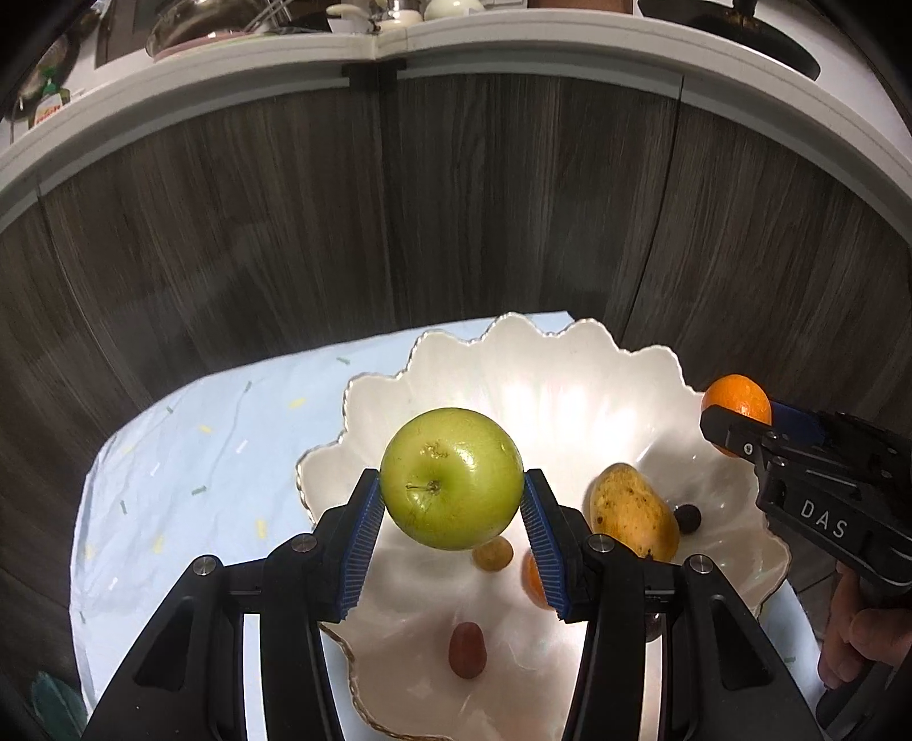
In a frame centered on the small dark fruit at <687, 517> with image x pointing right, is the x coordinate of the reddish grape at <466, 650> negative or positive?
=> negative
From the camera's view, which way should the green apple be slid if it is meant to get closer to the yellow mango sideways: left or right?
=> right
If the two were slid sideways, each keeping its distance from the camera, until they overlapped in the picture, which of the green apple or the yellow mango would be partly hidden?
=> the yellow mango
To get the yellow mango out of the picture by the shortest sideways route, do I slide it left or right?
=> right
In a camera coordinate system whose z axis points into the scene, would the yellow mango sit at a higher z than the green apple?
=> yes
